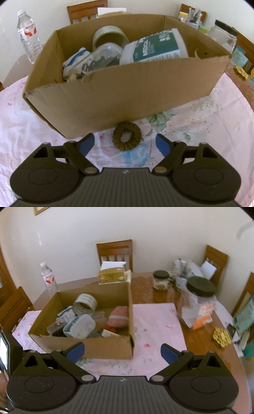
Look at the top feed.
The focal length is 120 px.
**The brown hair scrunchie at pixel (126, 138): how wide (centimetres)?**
4.0 cm

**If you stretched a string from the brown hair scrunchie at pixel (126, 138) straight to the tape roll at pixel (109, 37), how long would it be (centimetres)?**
21.3 cm

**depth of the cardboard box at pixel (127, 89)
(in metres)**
0.108 m

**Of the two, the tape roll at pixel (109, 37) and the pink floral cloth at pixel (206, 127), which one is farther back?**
The tape roll

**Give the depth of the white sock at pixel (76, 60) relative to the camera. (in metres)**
0.212 m

